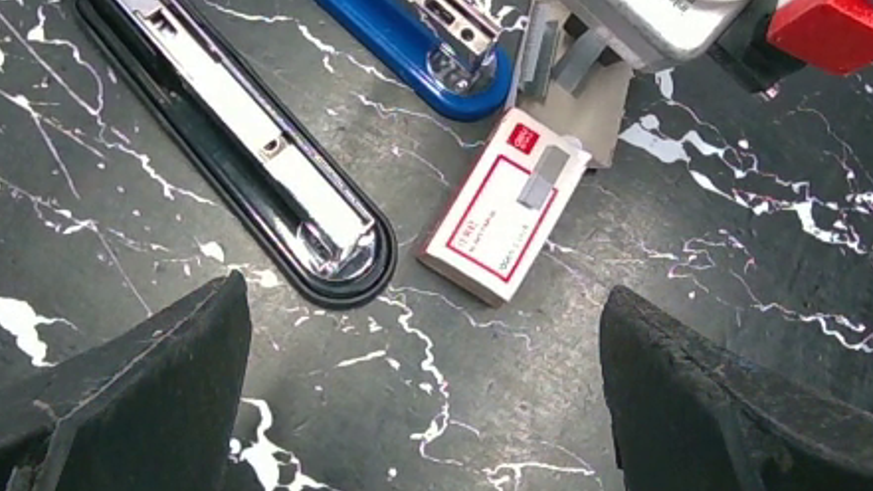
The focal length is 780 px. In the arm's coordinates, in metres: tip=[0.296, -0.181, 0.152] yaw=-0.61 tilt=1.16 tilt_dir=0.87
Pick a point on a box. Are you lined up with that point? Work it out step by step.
Box: pixel (485, 242)
Going straight down, the gripper lands at: (347, 363)
Gap right in the image ≈ 0.047 m
Gap up in the image ≈ 0.043 m
Image right, in the arm's axes = (cos(yaw), sin(yaw)) = (cos(-0.61), sin(-0.61)) = (0.820, -0.573)
Image up, in the arm's axes = (-sin(yaw), cos(yaw)) = (0.573, 0.820)
Move = gap right × image right + gap up × image up = 0.047 × (0.820, -0.573) + 0.043 × (0.573, 0.820) = (0.063, 0.008) m
New position = tip + move = (0.296, -0.181) + (0.063, 0.008) = (0.359, -0.173) m
Length of the move = √(0.063² + 0.008²) = 0.064 m
Lined up (within 0.02 m)? 0.064 ≥ 0.02, so no
